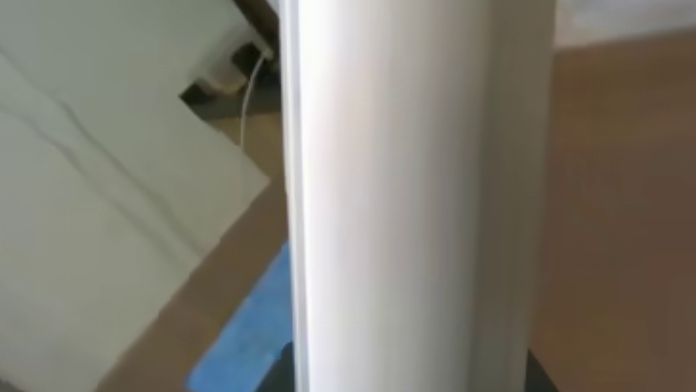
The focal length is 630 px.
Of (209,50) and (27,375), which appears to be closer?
(27,375)

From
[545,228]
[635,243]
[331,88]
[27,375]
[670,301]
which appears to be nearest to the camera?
[331,88]

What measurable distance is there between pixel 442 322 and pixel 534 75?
0.03m

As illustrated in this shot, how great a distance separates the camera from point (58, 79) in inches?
58.22

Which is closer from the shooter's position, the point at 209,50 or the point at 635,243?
the point at 635,243

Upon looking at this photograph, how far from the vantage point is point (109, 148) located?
1560 millimetres

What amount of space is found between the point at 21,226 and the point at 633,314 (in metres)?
1.39

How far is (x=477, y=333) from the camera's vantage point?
0.203 ft

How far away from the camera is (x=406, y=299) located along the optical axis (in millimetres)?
59

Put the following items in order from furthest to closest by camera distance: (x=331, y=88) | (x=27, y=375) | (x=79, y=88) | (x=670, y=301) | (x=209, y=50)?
(x=209, y=50) → (x=79, y=88) → (x=27, y=375) → (x=670, y=301) → (x=331, y=88)

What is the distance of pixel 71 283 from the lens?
1512 mm

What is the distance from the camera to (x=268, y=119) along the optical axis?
1.42 metres

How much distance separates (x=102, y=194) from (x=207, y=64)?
41.8cm

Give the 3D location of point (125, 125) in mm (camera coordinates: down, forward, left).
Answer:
(-175, 1573, 541)

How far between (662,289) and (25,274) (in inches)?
55.04

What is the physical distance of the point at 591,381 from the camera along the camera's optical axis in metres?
0.37

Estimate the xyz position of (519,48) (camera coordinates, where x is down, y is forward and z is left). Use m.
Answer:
(-0.013, 0.055, -0.016)

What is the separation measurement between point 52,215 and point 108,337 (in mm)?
318

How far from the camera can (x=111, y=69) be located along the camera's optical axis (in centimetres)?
154.1

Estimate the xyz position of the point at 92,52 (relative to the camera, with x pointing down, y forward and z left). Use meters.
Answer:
(-0.342, 1.516, 0.601)

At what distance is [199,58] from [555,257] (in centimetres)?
137.3

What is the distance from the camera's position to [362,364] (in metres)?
0.06

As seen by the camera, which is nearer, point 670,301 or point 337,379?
point 337,379
